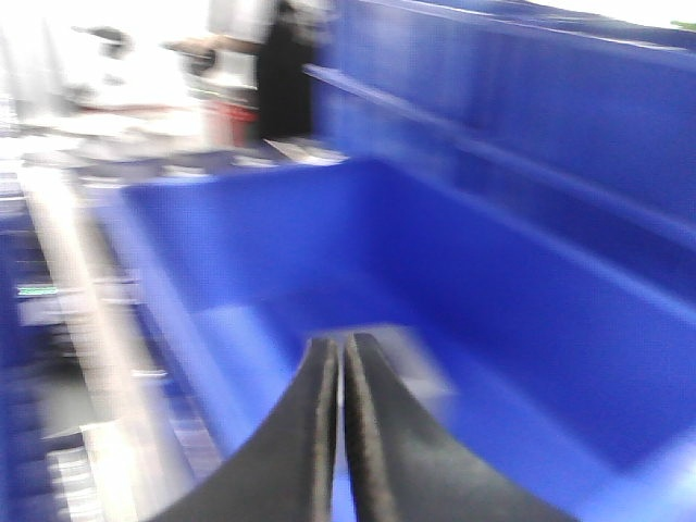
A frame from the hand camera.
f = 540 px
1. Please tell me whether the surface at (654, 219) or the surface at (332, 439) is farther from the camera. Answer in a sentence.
Of the pair the surface at (654, 219) and the surface at (332, 439), the one farther out is the surface at (654, 219).
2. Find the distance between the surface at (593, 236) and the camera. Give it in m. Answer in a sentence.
The z-distance from the camera to the surface at (593, 236) is 0.661 m.
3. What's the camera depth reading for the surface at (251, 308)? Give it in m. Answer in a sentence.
The depth of the surface at (251, 308) is 0.632 m.
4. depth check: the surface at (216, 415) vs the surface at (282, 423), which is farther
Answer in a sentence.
Ranking the surface at (216, 415) and the surface at (282, 423) by depth, the farther comes out as the surface at (216, 415).
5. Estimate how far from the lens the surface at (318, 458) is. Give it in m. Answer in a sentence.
The distance between the camera and the surface at (318, 458) comes out to 0.075 m.
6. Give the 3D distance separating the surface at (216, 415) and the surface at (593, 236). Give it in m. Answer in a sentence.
The distance separating the surface at (216, 415) and the surface at (593, 236) is roughly 0.534 m.
